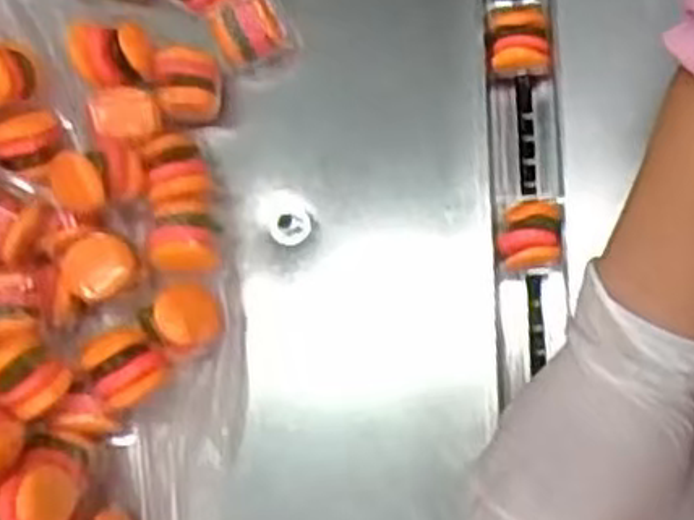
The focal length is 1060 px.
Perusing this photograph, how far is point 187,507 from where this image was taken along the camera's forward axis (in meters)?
0.523

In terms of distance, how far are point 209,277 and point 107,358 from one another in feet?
0.193

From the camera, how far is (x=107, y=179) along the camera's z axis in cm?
52.0

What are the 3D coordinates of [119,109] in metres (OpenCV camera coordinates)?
(-0.099, -0.071, 0.544)

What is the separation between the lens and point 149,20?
58.2cm

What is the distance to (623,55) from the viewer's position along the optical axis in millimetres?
1117

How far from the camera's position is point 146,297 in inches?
21.64

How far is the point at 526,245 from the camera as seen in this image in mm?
505

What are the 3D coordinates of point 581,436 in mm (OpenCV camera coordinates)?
(90, 68, 401)

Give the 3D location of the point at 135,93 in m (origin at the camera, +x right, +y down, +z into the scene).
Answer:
(-0.092, -0.079, 0.540)

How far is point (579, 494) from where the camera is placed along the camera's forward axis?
0.401 metres

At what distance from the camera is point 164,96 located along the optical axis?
537 mm

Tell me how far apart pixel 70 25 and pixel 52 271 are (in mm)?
125

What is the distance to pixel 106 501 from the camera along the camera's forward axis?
52.4 cm
